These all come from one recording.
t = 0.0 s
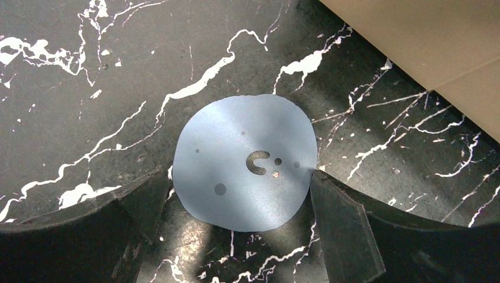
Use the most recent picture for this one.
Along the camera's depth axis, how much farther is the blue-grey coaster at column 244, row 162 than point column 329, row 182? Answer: 3.6 centimetres
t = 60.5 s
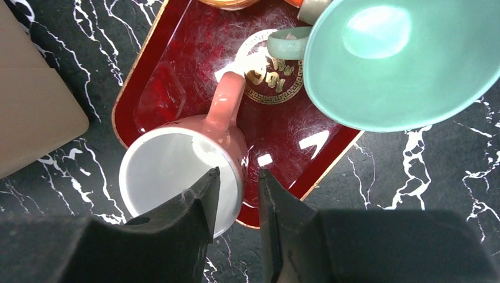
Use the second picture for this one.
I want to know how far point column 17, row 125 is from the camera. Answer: 15.9 centimetres
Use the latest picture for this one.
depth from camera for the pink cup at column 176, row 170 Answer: 17.3 centimetres
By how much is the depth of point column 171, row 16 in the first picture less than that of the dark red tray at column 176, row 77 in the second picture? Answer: 4.0 centimetres
